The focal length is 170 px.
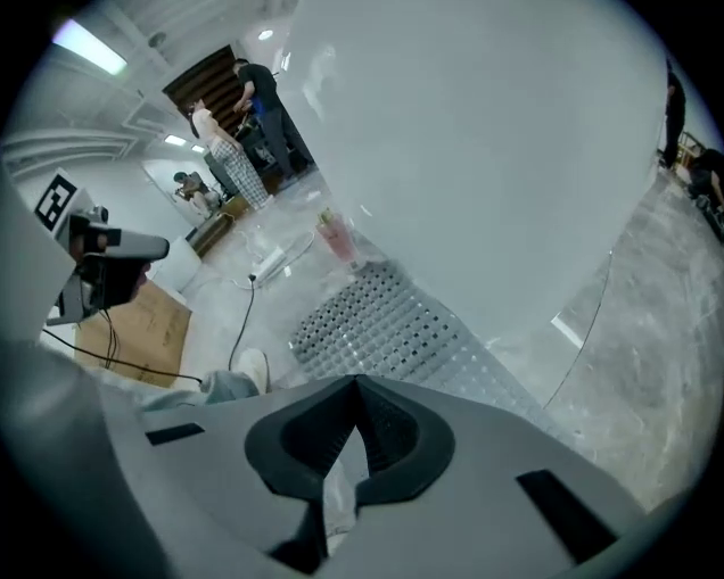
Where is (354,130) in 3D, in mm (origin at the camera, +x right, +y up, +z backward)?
(-12, 268, -229)

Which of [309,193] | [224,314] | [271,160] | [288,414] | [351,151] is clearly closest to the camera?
[288,414]

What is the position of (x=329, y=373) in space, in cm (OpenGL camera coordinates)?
(-7.5, -19.6, -37.3)

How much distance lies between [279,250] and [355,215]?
0.449 meters

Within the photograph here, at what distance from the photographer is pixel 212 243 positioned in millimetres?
2018

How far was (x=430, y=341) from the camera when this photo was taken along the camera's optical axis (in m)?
0.324

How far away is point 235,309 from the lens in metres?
0.706

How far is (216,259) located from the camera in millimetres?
1396

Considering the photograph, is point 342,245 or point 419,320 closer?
point 419,320

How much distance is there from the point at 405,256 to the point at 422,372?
259mm

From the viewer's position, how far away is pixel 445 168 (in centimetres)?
15.2

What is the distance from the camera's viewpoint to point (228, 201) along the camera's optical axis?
207.5 centimetres

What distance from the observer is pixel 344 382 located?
9.3cm

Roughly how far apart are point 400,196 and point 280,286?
0.575 meters

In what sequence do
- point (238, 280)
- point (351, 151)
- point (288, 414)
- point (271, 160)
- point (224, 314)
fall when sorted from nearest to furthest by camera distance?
point (288, 414), point (351, 151), point (224, 314), point (238, 280), point (271, 160)

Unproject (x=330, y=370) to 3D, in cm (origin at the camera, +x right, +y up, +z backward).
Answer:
(-7.3, -18.9, -37.7)

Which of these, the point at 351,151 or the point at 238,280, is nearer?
the point at 351,151

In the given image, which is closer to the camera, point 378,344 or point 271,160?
point 378,344

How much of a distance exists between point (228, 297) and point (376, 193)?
940 millimetres

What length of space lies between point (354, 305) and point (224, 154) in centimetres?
217.0

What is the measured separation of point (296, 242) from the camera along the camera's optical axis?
82.6 cm

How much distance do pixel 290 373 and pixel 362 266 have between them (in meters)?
0.370

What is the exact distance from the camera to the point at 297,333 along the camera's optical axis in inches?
18.60
